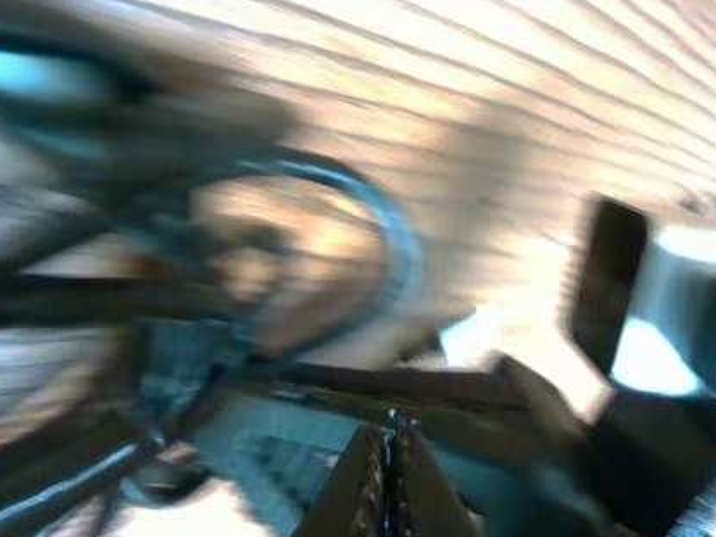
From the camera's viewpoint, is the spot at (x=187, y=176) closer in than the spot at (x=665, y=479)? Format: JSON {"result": true}
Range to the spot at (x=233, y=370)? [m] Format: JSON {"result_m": 0.135}
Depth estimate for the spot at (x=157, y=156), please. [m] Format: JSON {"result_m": 0.091}
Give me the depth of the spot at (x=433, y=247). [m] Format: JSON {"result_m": 0.171}
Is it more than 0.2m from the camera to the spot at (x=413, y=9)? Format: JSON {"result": false}
